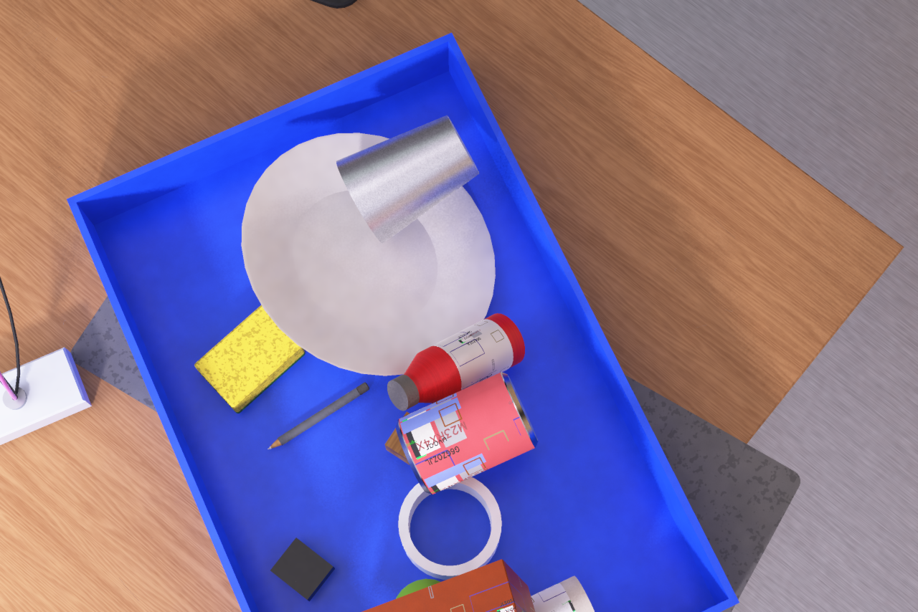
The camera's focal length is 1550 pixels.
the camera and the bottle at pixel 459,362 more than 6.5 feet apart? no
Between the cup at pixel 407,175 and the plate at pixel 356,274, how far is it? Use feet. roughly 0.4 feet
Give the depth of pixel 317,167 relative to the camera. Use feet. roughly 4.9 feet
